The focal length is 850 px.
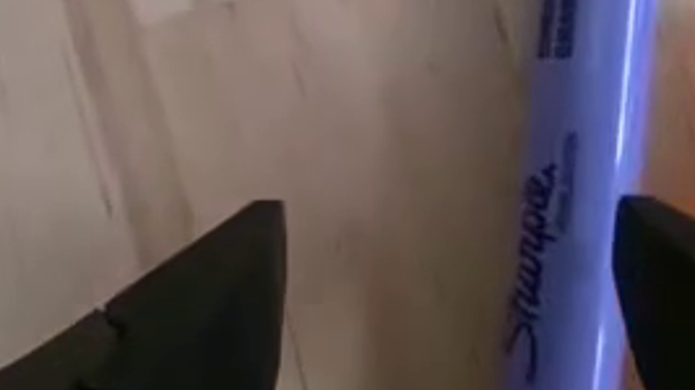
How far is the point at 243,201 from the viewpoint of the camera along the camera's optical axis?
13.7 centimetres

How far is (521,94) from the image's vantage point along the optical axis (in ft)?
0.441

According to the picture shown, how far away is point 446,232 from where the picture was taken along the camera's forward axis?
136 mm

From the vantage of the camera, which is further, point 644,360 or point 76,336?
point 644,360

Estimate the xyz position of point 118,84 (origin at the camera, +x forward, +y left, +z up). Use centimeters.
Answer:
(13.6, 3.7, 1.8)

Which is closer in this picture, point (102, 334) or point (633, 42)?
point (102, 334)

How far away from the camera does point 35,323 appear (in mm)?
138

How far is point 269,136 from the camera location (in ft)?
0.446

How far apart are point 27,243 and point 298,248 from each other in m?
0.043

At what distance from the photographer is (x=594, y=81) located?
0.392 feet

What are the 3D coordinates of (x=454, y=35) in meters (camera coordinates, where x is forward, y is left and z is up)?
(0.134, -0.017, 0.026)

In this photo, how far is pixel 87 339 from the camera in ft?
0.235

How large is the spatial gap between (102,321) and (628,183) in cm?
7.9

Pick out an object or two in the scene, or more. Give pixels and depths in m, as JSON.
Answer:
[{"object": "purple marker", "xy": [576, 191], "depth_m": 0.120}]

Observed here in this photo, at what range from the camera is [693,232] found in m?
0.092

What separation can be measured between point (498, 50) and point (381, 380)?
0.056m

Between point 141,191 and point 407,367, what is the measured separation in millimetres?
51
